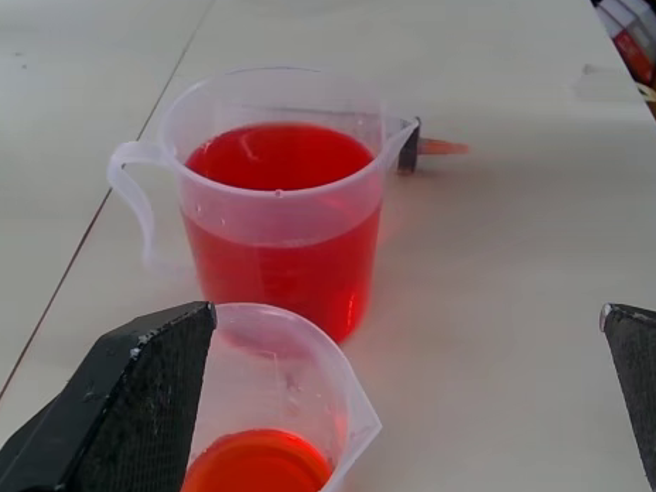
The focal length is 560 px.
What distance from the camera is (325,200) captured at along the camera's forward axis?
0.694ft

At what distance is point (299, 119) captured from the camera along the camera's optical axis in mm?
272

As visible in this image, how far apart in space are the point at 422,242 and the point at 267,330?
0.504ft

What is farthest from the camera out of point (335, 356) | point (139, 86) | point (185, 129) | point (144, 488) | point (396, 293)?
point (139, 86)

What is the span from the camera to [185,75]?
1.491 feet

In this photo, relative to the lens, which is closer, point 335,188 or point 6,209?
point 335,188

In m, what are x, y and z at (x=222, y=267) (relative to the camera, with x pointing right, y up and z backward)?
(-0.043, -0.010, -0.234)

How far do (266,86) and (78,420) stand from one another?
0.224m

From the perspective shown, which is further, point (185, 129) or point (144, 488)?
point (185, 129)

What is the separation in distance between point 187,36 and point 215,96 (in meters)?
0.280

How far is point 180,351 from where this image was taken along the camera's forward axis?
84mm

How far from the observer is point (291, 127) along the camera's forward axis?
0.894 ft

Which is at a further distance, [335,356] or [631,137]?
[631,137]

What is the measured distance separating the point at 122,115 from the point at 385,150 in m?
0.256

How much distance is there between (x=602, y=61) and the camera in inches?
19.62

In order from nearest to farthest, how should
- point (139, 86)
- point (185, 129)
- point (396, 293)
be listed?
point (185, 129), point (396, 293), point (139, 86)

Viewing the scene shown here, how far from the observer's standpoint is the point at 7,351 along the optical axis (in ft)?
0.886

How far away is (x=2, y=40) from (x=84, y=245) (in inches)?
10.85

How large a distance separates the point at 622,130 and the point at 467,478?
12.46 inches

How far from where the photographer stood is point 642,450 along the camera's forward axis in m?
0.085

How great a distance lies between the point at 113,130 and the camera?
15.58 inches

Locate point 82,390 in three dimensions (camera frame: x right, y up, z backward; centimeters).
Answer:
(-2.9, -1.7, -6.6)

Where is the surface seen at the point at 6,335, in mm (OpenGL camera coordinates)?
(-157, -44, -277)
